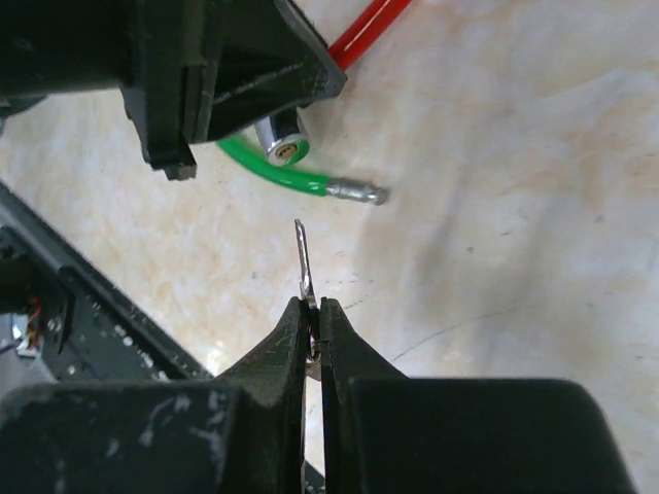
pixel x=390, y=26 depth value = 20.1 centimetres
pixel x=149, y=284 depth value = 33.2 centimetres
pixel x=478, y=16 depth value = 17.7 centimetres
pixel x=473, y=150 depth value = 18.1 centimetres
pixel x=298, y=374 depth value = 8.0 centimetres
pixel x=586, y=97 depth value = 15.6 centimetres
